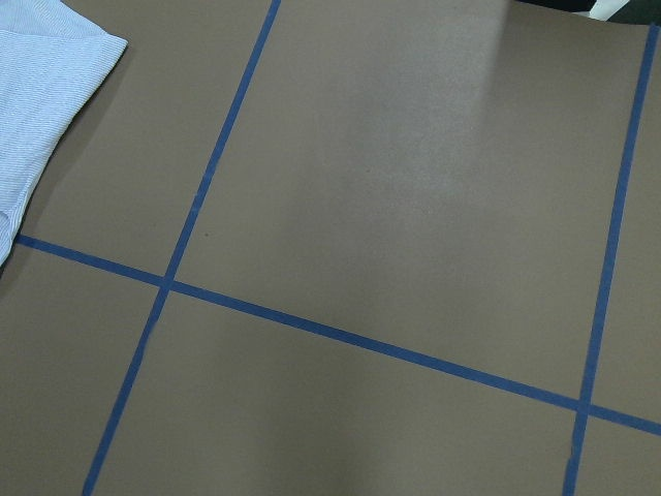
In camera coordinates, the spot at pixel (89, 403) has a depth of 441 millimeters.
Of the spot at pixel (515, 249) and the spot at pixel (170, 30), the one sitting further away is the spot at pixel (170, 30).
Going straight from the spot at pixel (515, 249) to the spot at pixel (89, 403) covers 426 millimeters.
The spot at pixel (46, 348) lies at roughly 454 millimeters from the camera.
